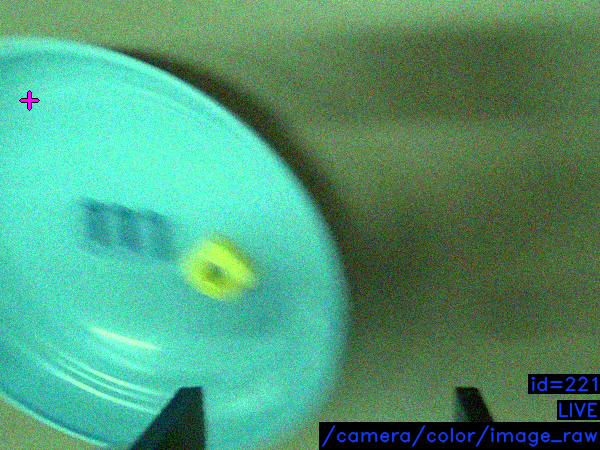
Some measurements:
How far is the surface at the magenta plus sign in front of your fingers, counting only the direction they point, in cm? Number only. 3.0
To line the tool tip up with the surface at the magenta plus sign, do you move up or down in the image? up
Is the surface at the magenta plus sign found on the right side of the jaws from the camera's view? nope
